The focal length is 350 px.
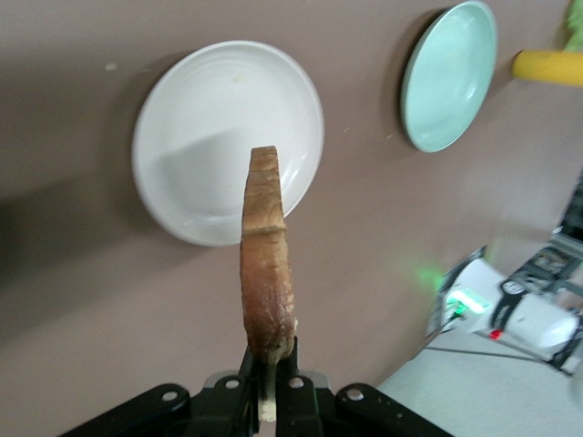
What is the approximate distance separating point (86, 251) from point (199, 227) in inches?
4.08

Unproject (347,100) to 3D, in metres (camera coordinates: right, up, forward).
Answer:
(0.064, 0.149, 0.429)

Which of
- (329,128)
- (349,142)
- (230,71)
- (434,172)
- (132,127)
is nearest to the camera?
(132,127)

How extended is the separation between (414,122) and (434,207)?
23.0 cm

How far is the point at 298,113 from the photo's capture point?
37.9cm

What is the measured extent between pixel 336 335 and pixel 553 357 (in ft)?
1.67

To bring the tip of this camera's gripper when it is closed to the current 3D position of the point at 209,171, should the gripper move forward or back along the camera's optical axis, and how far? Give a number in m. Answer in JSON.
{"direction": "forward", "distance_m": 0.185}

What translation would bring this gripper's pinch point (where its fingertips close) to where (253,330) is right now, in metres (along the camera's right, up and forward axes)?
(-0.005, 0.023, -0.036)

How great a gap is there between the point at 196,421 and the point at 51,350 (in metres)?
0.33

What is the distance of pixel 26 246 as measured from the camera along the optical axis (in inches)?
11.32

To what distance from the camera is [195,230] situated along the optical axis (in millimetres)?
358

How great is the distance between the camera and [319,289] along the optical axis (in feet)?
1.83

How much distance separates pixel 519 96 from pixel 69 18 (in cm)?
76.3

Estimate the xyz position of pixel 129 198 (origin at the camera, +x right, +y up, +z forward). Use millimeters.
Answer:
(-151, 22, 321)

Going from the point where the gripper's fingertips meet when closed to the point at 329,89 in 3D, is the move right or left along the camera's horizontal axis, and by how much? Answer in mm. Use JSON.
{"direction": "right", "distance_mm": 50}

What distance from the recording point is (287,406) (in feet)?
0.33

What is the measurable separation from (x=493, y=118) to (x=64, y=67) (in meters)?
0.69

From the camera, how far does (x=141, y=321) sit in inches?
15.15

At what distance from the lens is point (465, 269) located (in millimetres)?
884

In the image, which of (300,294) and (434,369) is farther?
(434,369)

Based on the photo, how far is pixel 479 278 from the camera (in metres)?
0.86

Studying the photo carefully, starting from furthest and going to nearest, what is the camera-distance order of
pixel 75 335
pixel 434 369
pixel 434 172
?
pixel 434 369, pixel 434 172, pixel 75 335

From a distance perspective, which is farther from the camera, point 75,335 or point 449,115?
point 449,115

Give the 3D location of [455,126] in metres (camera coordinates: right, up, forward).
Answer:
(0.255, 0.154, 0.559)

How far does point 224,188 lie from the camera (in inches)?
14.51

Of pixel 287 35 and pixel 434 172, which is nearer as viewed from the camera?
pixel 287 35

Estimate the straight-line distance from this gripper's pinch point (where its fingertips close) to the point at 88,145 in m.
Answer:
0.23
